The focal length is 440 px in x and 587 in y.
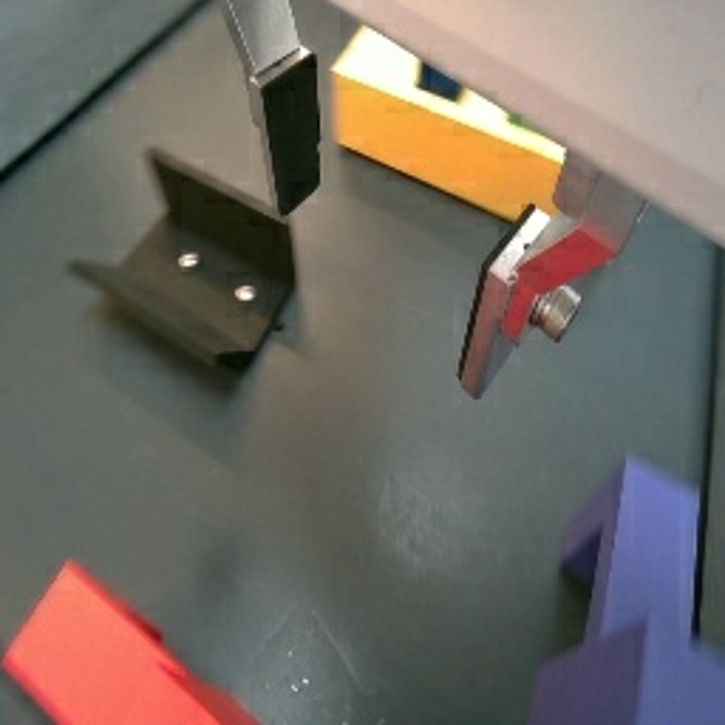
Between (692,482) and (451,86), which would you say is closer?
(692,482)

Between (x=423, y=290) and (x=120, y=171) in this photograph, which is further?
(x=120, y=171)

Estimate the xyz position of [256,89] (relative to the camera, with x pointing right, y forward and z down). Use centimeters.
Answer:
(-3.2, 14.5, -6.7)

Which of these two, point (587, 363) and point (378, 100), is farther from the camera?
point (378, 100)

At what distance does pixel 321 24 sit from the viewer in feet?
1.574

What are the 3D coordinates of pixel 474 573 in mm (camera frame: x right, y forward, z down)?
(66, 241, 87)

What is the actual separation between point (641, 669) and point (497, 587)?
0.352 feet

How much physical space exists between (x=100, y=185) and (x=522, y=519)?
377mm

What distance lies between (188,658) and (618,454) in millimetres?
261

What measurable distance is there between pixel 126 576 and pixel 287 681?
98mm

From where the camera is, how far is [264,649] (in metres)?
0.224

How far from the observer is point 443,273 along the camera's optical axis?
13.01 inches

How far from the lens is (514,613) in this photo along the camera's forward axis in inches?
9.14

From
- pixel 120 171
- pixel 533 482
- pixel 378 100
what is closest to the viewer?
pixel 533 482

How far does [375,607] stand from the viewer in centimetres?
23.3

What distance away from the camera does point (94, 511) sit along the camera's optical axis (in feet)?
0.831

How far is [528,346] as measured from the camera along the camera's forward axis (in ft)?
0.993

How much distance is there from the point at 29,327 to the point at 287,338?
18.2cm

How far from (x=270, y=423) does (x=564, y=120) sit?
23.5 centimetres

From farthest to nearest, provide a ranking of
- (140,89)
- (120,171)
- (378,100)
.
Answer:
(140,89)
(120,171)
(378,100)

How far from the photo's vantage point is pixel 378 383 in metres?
0.290

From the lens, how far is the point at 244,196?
29.4 cm

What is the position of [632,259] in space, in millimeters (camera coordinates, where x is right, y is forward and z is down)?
(214, 337, -59)
